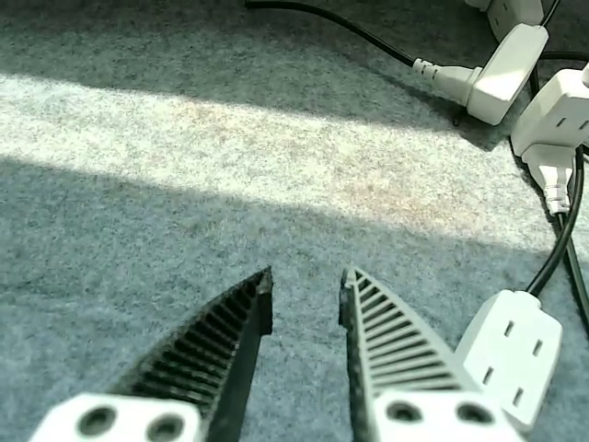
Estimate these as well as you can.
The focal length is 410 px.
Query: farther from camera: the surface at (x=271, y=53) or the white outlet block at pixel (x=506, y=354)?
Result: The farther one is the surface at (x=271, y=53).
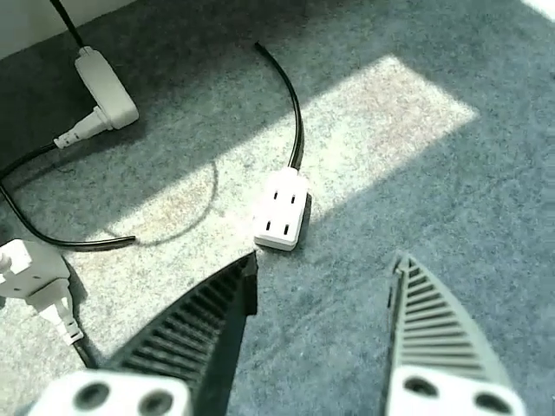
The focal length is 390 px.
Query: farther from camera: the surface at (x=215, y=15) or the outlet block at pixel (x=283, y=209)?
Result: The farther one is the surface at (x=215, y=15).
